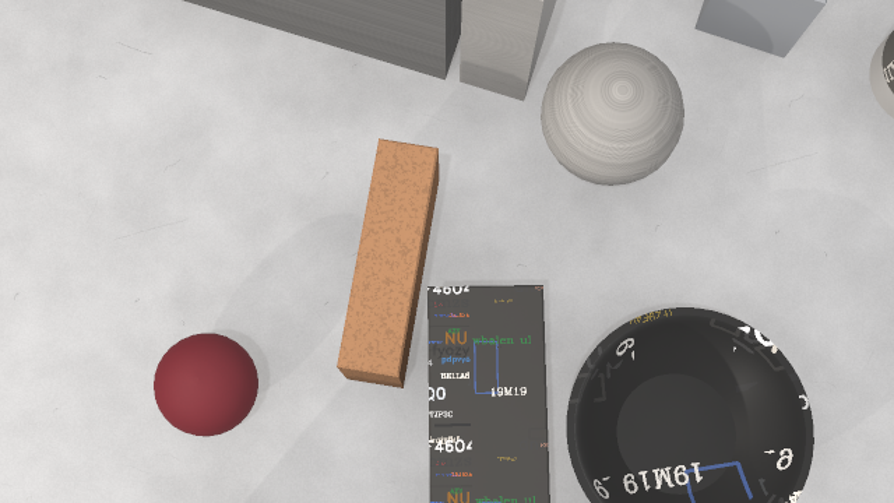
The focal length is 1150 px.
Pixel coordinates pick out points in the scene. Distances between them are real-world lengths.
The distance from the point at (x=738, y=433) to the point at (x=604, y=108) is 0.14 metres.
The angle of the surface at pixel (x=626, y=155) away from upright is 37°.
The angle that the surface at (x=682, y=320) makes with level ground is 67°.
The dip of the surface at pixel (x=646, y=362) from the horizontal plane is 42°.
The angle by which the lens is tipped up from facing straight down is 12°.
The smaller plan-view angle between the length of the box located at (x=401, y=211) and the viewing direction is 9°.
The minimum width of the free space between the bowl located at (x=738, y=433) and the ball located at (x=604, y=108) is 0.05 metres.
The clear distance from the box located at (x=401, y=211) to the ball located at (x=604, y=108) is 0.04 metres.
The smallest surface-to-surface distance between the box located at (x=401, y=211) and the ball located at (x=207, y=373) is 0.03 metres.
